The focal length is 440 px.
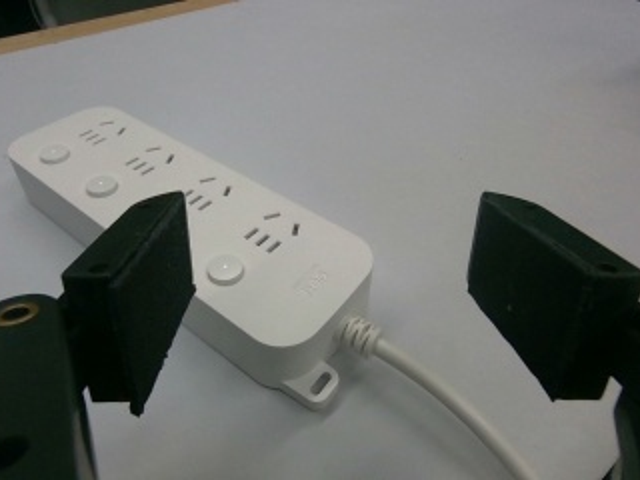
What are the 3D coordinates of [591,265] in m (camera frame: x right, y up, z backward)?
(0.047, -0.004, -0.077)

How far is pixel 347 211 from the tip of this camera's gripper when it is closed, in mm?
145

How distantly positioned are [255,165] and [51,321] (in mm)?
219

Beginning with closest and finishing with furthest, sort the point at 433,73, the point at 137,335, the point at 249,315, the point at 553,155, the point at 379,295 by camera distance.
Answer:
the point at 137,335 < the point at 249,315 < the point at 379,295 < the point at 553,155 < the point at 433,73

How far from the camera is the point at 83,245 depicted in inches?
8.62

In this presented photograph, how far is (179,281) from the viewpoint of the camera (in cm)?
9.7

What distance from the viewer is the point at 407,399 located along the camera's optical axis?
174 mm

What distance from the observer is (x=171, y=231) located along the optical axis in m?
0.093

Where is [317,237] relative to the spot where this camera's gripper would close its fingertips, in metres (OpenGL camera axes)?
(-0.002, -0.003, -0.082)

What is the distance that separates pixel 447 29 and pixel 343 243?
38.0cm

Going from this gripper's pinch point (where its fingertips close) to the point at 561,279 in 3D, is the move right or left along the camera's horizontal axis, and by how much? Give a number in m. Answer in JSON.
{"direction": "right", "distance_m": 0.044}

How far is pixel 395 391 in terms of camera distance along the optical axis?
0.176 meters

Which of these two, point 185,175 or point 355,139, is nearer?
point 185,175

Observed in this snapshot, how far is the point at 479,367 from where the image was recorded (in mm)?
186

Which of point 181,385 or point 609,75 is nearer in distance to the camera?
point 181,385

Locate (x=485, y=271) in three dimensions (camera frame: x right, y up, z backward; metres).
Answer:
(0.039, -0.007, -0.104)

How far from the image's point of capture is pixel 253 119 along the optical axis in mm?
315

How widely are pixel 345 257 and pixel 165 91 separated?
238 millimetres

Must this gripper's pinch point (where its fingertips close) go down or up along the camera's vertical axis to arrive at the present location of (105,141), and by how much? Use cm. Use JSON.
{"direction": "up", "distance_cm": 4.9}

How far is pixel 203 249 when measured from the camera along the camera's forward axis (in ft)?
0.595

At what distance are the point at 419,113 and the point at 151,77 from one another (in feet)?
0.719

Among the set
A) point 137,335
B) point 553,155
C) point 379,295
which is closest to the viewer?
point 137,335

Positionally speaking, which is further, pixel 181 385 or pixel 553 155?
pixel 553 155

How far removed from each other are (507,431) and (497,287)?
97 millimetres

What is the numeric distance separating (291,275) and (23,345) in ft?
0.384

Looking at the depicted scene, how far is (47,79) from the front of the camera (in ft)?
1.118

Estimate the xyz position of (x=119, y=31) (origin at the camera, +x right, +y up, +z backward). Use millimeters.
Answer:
(-199, 206, -418)
